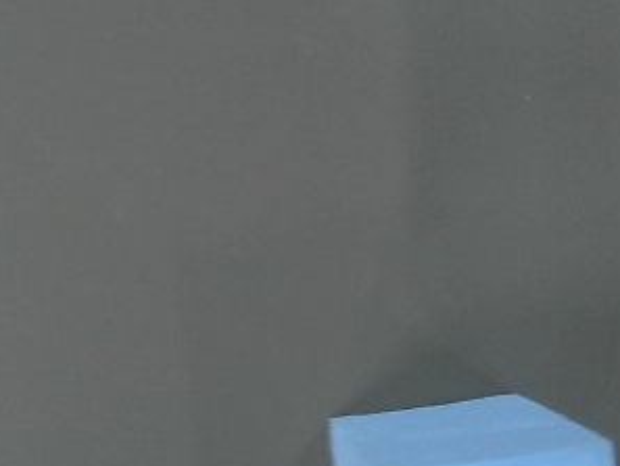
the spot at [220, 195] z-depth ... 0.285 metres
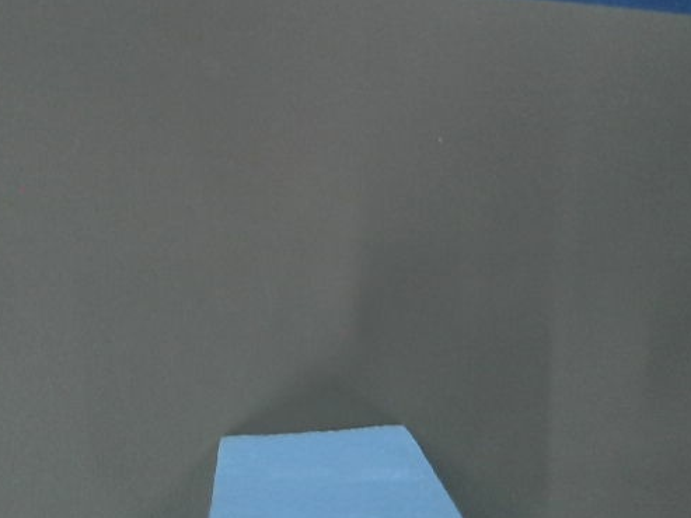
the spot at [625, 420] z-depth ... 0.223 metres
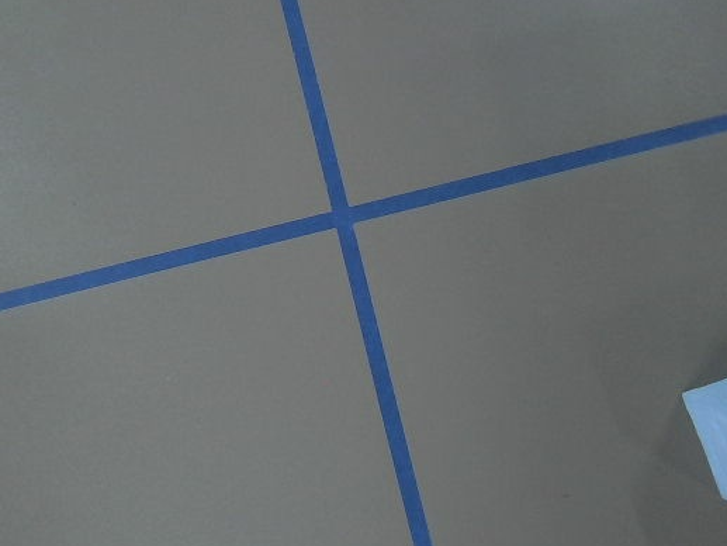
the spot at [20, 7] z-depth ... 0.391 metres
